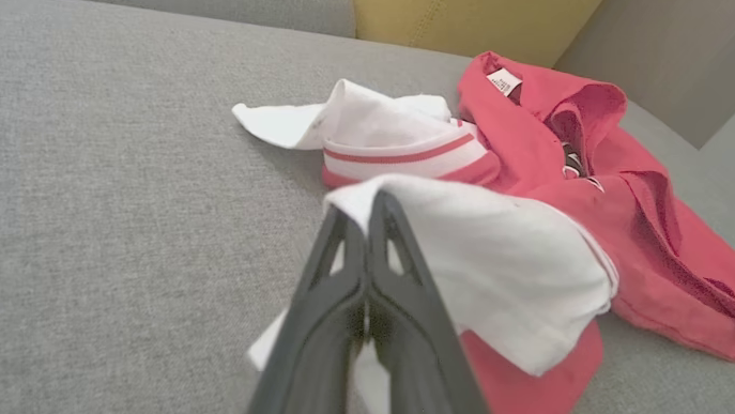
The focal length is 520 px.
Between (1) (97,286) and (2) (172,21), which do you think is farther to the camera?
(2) (172,21)

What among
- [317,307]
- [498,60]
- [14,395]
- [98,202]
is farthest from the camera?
[498,60]

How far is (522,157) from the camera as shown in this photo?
0.265 metres

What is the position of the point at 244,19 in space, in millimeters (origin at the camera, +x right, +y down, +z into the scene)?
(-124, -190, 514)

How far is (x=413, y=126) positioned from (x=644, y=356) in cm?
16.2

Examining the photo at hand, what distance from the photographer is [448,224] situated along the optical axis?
127mm

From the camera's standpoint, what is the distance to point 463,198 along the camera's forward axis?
0.128m

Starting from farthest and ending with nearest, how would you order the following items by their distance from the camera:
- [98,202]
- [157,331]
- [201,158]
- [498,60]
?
[498,60], [201,158], [98,202], [157,331]

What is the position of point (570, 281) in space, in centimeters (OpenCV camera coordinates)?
(6.3, 2.3, 16.5)

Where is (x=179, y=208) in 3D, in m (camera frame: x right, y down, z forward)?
(-0.073, 0.000, 0.202)

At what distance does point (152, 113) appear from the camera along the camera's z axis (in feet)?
0.773

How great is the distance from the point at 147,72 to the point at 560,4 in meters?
0.569

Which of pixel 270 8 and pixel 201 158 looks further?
pixel 270 8

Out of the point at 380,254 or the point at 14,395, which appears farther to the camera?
the point at 14,395

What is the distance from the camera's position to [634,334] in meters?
0.268

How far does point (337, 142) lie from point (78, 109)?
11.2cm

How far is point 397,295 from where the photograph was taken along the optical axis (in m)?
0.079

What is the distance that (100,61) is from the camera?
0.252 metres

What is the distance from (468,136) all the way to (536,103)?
148 mm

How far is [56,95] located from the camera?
0.723 ft

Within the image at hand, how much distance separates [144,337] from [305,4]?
464 millimetres

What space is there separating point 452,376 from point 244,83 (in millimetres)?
247

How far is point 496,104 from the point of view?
12.56 inches
